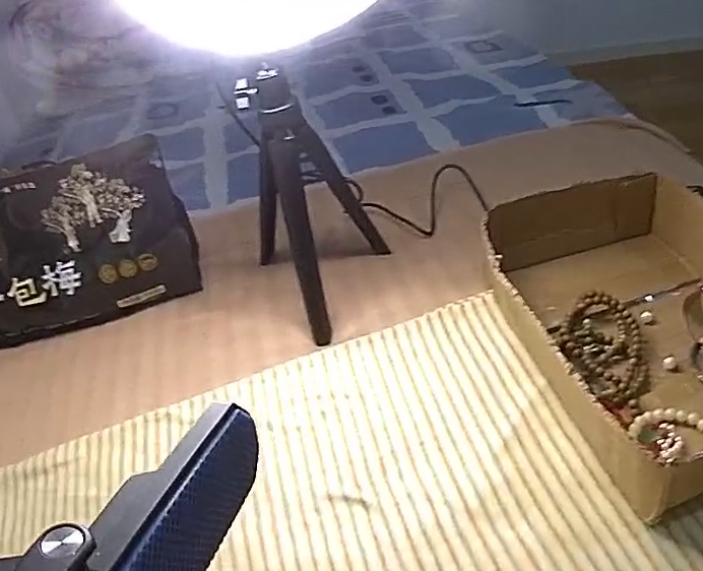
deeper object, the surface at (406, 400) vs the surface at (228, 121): the surface at (228, 121)
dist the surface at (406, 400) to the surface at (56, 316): 32.9 cm
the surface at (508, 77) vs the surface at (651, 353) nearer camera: the surface at (651, 353)
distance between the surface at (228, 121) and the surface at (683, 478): 81.0 cm
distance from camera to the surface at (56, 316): 52.2 cm
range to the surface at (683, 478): 26.1 cm
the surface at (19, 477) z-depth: 39.8 cm
